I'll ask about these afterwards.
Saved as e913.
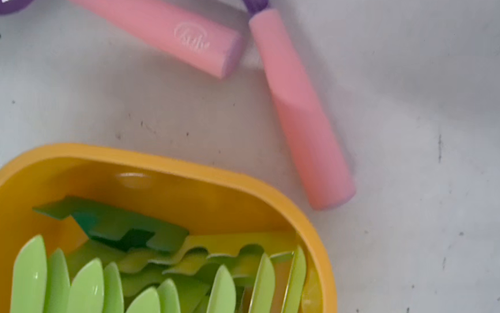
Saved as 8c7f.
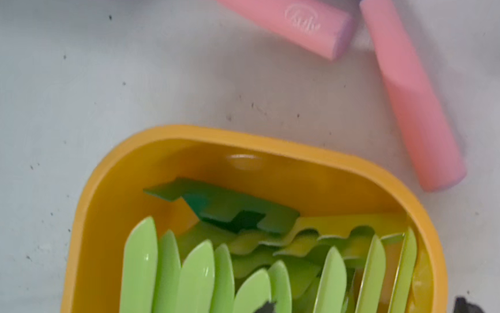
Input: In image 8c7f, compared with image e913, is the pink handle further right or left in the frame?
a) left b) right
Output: b
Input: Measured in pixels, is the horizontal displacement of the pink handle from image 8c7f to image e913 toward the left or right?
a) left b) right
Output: a
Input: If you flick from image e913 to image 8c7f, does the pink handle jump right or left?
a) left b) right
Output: b
